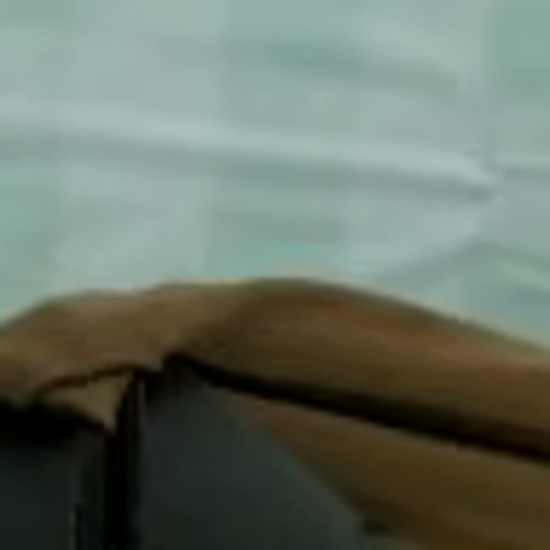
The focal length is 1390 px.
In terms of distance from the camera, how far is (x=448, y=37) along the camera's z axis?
1.244 ft

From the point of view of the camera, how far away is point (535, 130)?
0.389 meters

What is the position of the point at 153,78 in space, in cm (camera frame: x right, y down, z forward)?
(-3.1, -5.0, 35.0)

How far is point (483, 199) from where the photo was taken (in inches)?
15.12

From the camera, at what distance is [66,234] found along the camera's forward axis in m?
0.344

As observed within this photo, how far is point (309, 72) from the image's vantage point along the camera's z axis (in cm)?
36.5

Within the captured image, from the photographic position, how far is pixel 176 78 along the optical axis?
1.154 ft

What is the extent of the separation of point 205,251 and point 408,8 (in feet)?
0.283

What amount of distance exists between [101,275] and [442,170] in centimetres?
9.8

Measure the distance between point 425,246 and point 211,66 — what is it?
7.6 centimetres

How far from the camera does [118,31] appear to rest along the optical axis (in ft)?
1.134

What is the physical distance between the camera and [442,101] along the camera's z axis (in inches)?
14.92

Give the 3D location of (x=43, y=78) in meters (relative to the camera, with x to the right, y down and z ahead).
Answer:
(-0.057, -0.049, 0.340)

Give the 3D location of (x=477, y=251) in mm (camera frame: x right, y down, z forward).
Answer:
(54, -6, 384)

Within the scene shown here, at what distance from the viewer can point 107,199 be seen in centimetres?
34.7

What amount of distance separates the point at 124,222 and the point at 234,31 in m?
0.057

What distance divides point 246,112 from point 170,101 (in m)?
0.020

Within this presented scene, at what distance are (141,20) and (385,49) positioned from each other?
0.068 metres
